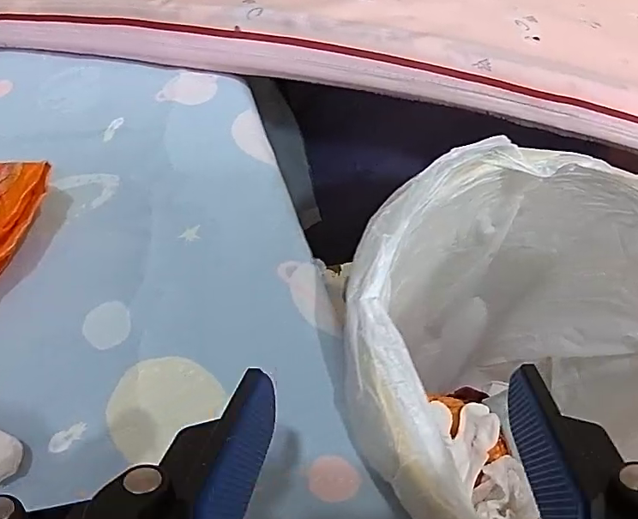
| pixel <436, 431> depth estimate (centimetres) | 19.5 |
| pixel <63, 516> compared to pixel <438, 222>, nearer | pixel <63, 516> |
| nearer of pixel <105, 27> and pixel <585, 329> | pixel <105, 27> |
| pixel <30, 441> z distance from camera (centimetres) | 19.1 |
